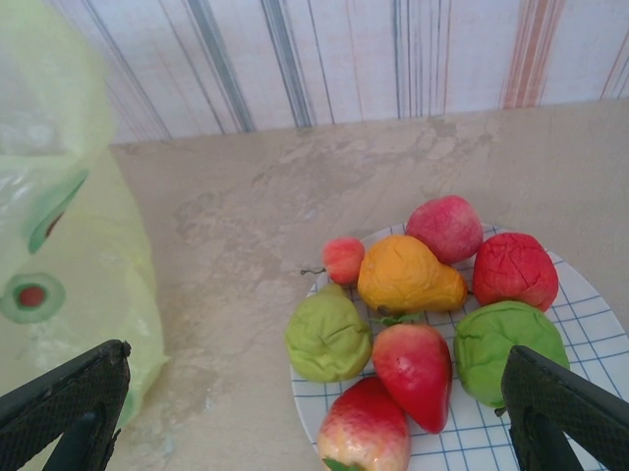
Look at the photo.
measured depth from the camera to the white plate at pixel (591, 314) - 29.7 cm
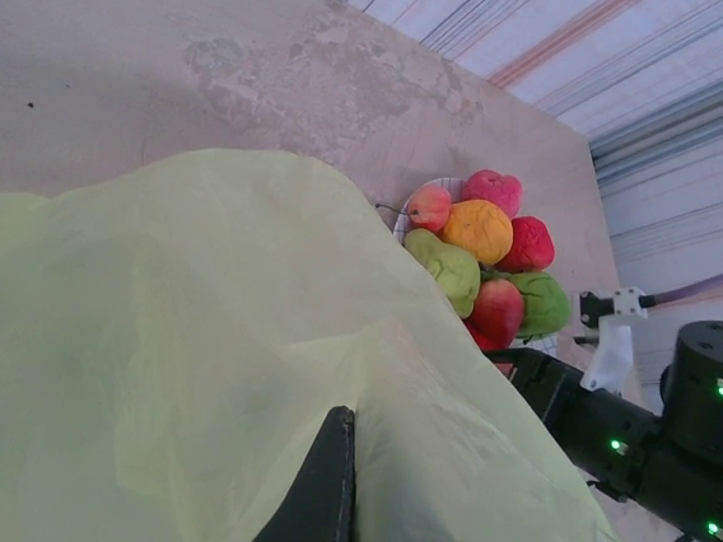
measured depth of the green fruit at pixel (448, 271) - 40.5 cm
